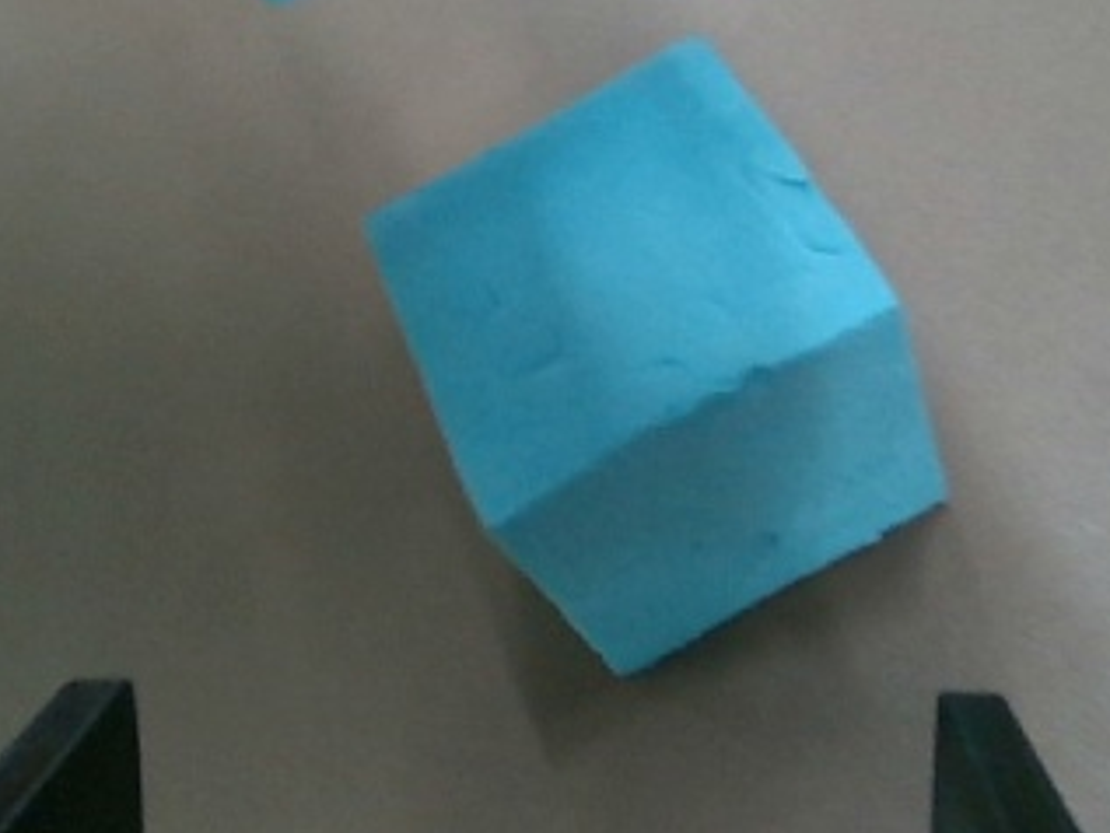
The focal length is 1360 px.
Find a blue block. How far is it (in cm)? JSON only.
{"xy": [656, 334], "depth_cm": 18.2}
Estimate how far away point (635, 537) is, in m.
0.188
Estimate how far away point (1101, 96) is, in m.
0.256
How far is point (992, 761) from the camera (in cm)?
12.9
